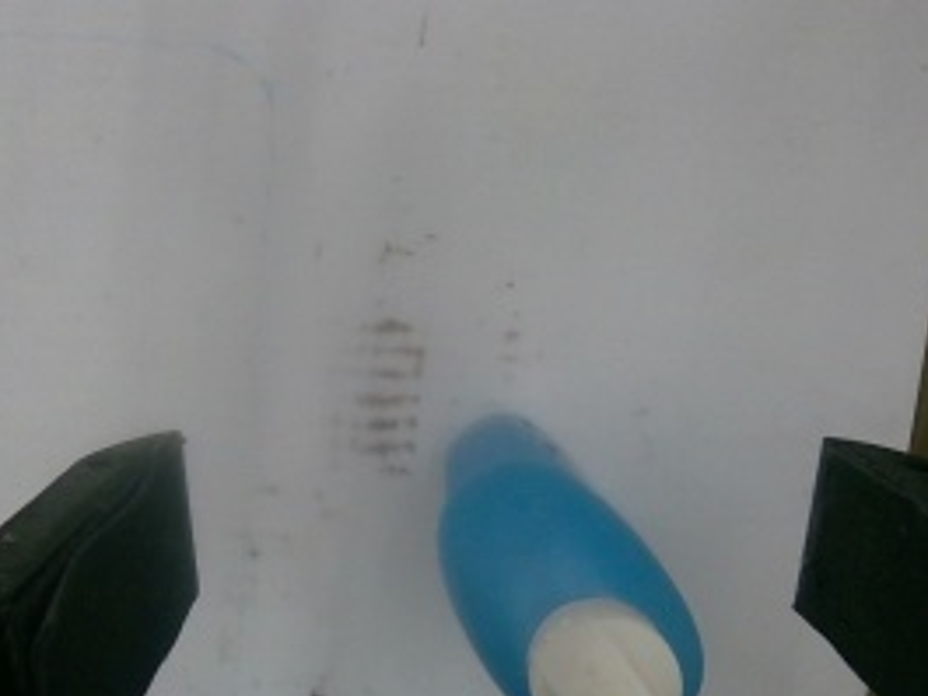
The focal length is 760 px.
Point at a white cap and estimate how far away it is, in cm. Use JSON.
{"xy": [604, 662], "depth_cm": 16.3}
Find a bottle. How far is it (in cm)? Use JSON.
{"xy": [572, 610], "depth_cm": 17.5}
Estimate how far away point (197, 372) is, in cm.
35.6
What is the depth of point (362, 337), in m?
0.350
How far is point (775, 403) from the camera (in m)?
0.343
